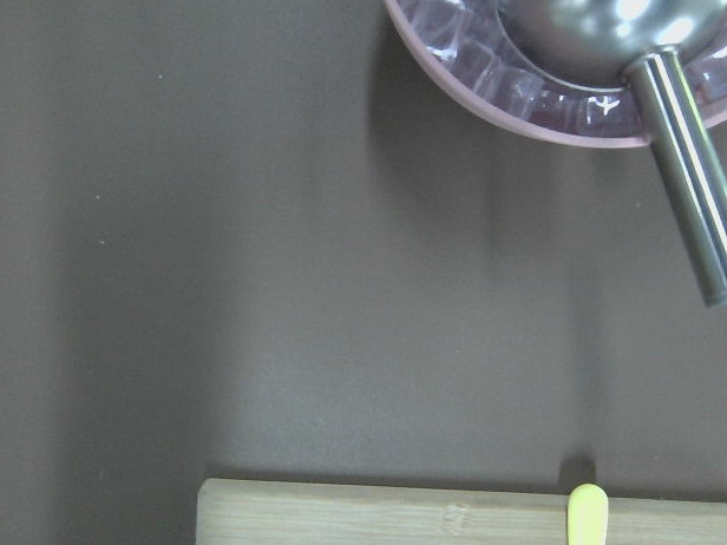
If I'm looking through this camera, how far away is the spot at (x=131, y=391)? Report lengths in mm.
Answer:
It's 315 mm away.
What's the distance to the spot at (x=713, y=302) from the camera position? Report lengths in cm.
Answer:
The camera is 18.5 cm from the spot at (x=713, y=302).
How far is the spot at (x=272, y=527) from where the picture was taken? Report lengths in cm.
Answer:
Close to 30.8 cm.
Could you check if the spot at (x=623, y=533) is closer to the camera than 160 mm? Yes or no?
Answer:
No
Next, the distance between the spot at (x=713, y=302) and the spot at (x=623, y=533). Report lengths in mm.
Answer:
It's about 193 mm.
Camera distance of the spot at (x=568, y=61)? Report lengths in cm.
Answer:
21.9 cm.
